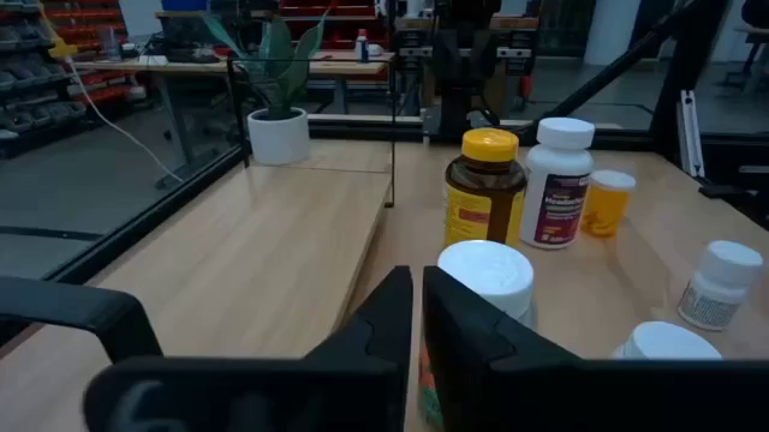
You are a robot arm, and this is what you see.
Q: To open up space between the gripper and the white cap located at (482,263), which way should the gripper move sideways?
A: Left.
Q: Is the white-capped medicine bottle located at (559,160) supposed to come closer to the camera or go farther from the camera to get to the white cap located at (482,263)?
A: Closer.
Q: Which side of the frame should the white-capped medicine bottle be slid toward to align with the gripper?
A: Left.
